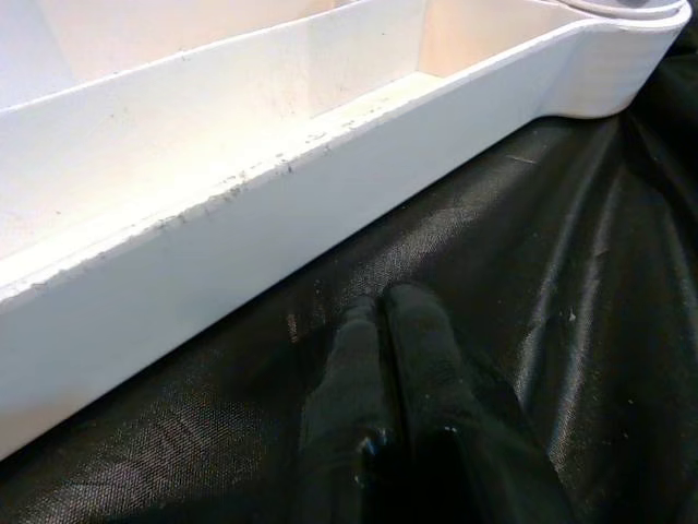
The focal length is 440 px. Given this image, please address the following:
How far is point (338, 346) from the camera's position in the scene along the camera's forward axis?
7.4 centimetres

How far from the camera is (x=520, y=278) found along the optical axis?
0.491 feet

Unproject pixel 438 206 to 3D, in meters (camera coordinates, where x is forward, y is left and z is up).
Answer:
(0.170, -0.034, 0.019)

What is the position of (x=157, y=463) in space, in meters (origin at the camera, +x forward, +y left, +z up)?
(0.103, 0.045, -0.048)

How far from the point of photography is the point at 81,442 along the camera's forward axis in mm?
104

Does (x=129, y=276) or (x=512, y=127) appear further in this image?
(x=512, y=127)

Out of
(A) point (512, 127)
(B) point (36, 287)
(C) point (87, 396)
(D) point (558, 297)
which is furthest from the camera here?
(A) point (512, 127)

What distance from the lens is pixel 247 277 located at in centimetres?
12.2

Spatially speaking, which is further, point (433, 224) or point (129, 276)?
point (433, 224)

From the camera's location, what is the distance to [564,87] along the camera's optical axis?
0.672 feet

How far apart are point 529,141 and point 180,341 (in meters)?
0.177

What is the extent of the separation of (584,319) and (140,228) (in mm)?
130

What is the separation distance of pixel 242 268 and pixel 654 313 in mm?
128

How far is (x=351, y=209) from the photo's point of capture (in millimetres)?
136

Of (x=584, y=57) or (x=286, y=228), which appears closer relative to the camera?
(x=286, y=228)

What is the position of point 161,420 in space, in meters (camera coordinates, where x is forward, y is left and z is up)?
(0.110, 0.047, -0.041)

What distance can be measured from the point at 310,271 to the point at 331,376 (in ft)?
0.253

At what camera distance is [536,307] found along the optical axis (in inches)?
5.56

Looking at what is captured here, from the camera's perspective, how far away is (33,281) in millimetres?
74

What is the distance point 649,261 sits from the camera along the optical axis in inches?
6.09

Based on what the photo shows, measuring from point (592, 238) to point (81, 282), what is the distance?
0.167 meters

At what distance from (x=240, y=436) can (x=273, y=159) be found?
0.217 ft

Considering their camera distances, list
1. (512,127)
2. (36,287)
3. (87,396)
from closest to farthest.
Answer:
1. (36,287)
2. (87,396)
3. (512,127)
